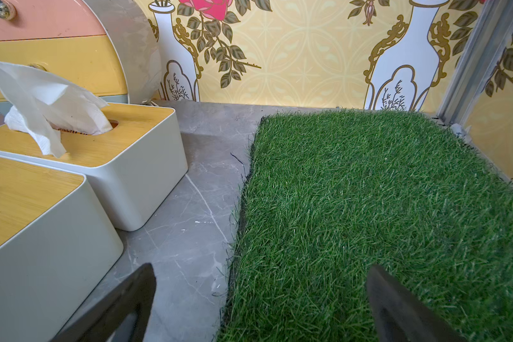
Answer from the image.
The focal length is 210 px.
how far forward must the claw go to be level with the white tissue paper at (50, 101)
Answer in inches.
5.2 inches

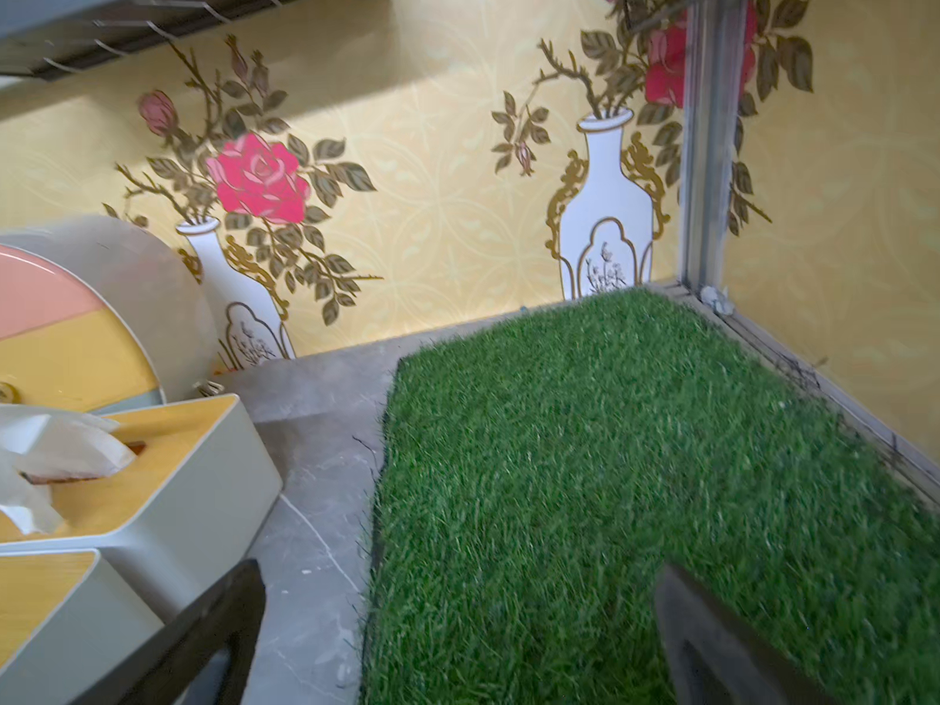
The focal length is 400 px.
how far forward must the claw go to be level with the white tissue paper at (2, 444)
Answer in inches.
4.7 inches

